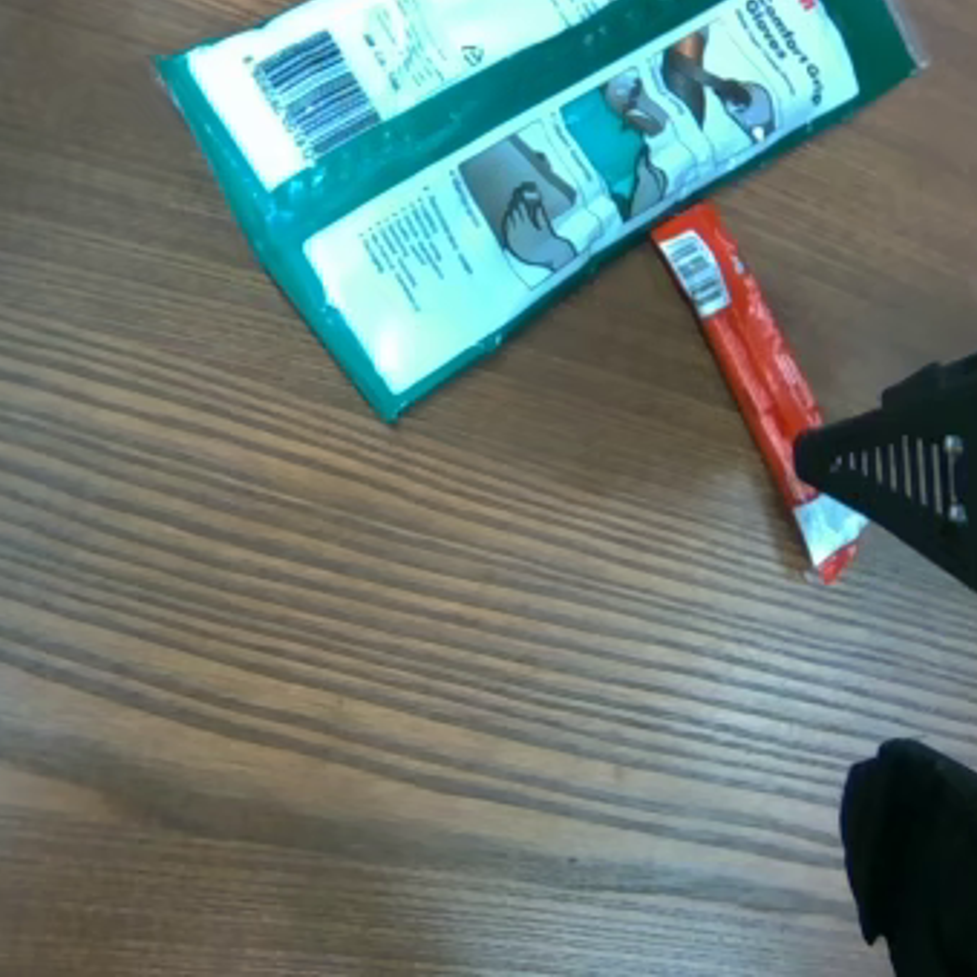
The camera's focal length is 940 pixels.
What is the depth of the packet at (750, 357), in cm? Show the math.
Real span ≈ 15.4 cm
Edges: (683, 215), (849, 563)
Span in pixels = √((849 − 683)² + (563 − 215)²) = 386 px
Distance from the camera = focal length × real span ÷ span in pixels = 940 × 15.4 ÷ 386 = 37.5 cm
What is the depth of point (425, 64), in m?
0.322
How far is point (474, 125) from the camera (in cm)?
32.6
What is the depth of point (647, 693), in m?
0.352
